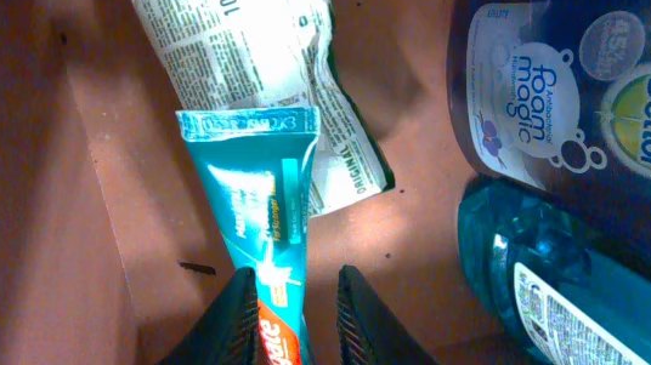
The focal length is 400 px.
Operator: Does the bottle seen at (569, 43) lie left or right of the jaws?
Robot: right
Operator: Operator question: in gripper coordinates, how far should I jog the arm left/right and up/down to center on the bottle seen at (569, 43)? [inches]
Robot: 2.6 to the right, 2.1 up
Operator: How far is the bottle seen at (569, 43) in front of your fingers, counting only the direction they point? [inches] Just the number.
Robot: 1.0
